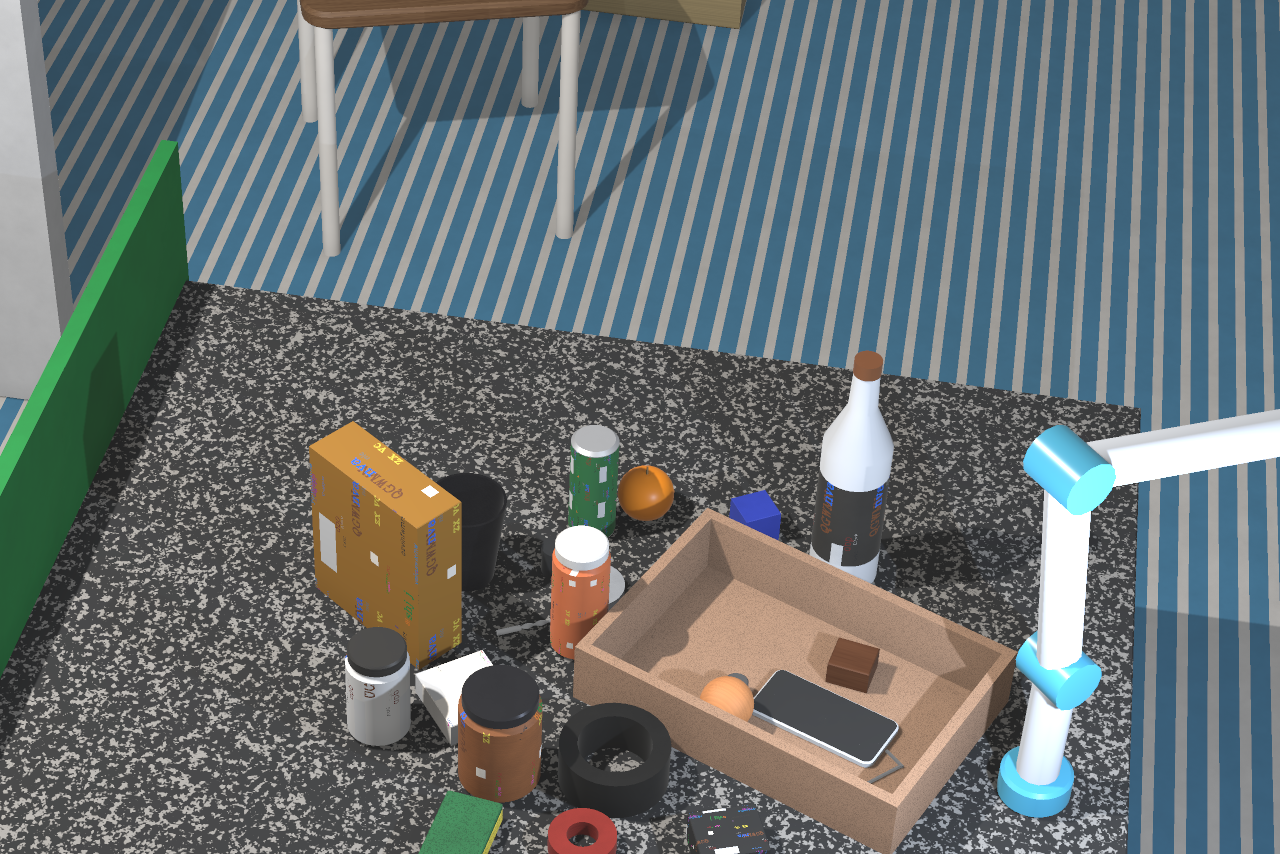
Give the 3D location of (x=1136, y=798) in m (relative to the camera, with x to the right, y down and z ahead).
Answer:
(0.654, 0.489, 3.616)

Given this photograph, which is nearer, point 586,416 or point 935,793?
point 935,793

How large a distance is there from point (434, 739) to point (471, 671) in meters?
0.08

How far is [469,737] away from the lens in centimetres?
271.5

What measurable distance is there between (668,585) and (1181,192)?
1998mm

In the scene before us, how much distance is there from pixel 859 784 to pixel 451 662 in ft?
1.50

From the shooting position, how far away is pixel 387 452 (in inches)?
112.28

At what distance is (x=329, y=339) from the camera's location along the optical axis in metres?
3.31

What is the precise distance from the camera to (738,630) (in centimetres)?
296.3

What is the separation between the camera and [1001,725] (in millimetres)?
2878

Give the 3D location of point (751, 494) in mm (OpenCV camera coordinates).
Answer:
(125, 75, 3070)

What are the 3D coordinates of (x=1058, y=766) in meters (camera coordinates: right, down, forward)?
(0.421, 0.342, 2.763)

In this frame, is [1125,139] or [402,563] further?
[1125,139]

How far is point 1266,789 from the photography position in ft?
11.94

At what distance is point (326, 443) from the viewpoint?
285.8cm

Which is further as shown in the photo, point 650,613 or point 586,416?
point 586,416

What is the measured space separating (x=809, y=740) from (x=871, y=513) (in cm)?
26.5

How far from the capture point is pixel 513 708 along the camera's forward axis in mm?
2698

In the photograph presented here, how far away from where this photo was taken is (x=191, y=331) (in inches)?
130.35

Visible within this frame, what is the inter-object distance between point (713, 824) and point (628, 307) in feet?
5.73

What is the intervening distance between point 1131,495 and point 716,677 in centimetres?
57.7

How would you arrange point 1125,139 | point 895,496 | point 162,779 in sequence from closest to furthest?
1. point 162,779
2. point 895,496
3. point 1125,139

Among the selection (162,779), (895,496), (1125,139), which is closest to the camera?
(162,779)
